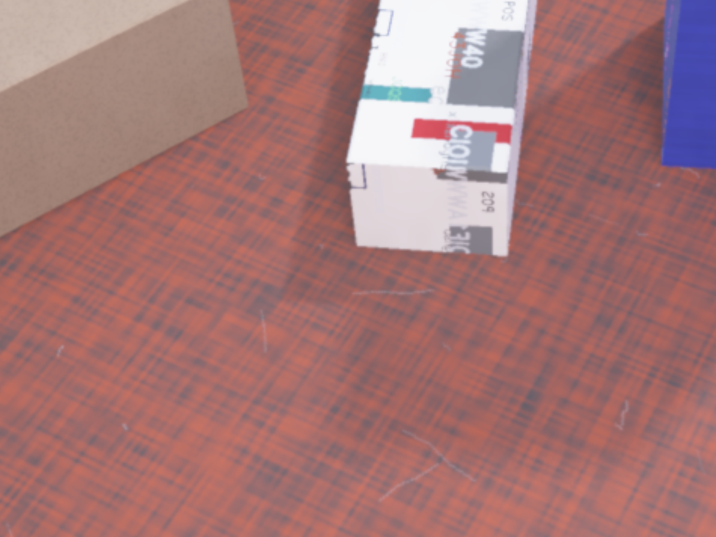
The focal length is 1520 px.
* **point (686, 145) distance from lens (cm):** 48.0
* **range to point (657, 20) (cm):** 53.2
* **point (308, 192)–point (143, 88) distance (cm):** 6.2
